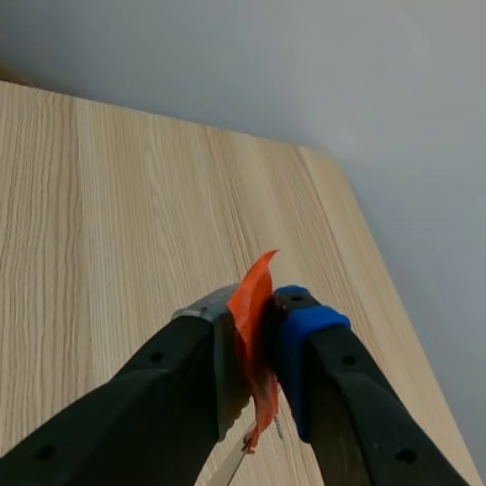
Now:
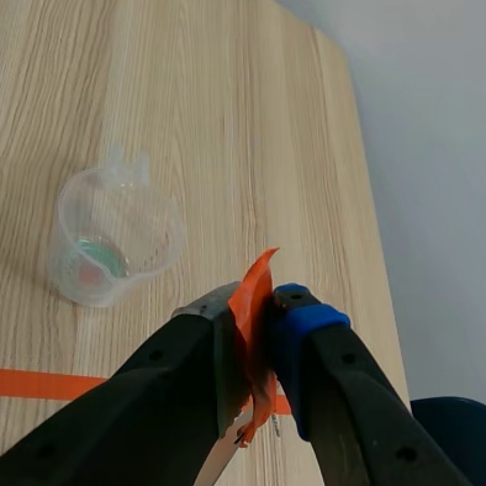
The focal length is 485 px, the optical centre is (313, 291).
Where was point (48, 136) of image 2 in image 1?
hidden
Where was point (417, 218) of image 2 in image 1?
[456, 304]
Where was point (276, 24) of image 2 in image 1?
[258, 162]
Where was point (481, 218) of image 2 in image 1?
out of view
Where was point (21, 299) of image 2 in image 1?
out of view
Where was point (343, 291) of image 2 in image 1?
hidden
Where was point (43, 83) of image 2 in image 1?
[17, 372]
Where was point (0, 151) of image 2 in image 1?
out of view
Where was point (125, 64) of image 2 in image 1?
[106, 298]
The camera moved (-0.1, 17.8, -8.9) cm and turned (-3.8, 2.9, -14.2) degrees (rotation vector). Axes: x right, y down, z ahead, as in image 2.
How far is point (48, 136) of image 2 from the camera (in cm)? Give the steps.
In image 1: hidden, so can't triangulate
Depth by eye: about 44.1 cm
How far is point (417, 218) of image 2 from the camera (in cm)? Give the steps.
In image 1: (456, 304)
Lens distortion: small
Corrected for the turn = (456, 304) rotated by (3.8, -2.9, 14.2) degrees = (426, 303)
Disparity in y = 303 - 218 = 85 px
Pixels from centre = 303 - 291 = 12 px
Depth = (focal length * move down - pixels from centre * move ahead) / disparity = (485 * 17.8 - 12 * (-8.9)) / 85 = (8633 - (-106.8)) / 85 = 8739.8 / 85 = 102.8 cm
